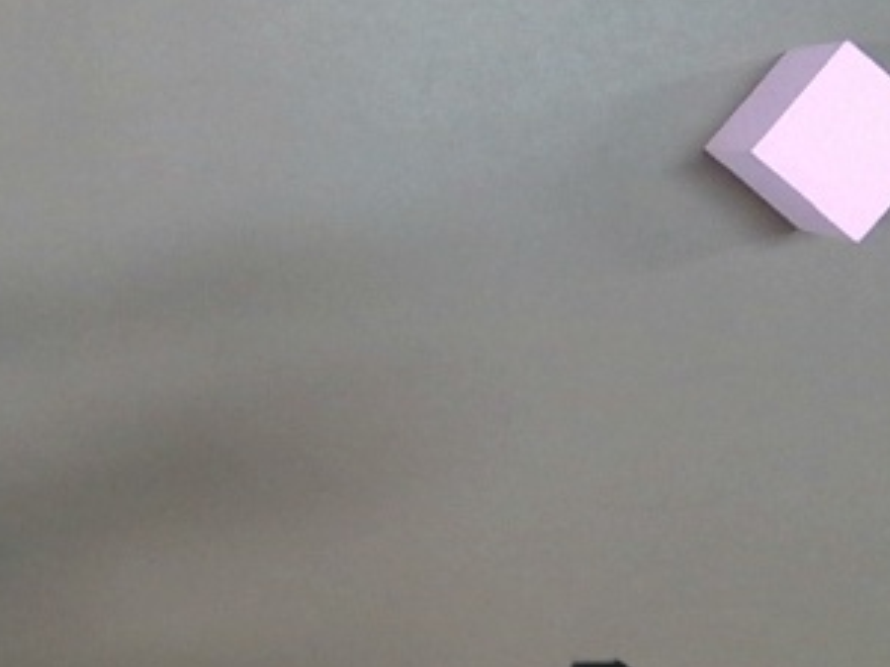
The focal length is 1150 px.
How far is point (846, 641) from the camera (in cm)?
56.1
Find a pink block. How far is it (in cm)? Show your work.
Location: (829, 137)
Endpoints: (772, 206), (886, 74)
Size in the image = √((886 - 772)² + (206 - 74)²) = 174 px
Actual size ≈ 7.3 cm
Depth = focal length · actual size / size in the image = 1150 · 7.3 / 174 = 48.2 cm
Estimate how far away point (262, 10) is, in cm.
53.5
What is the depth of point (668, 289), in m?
0.543
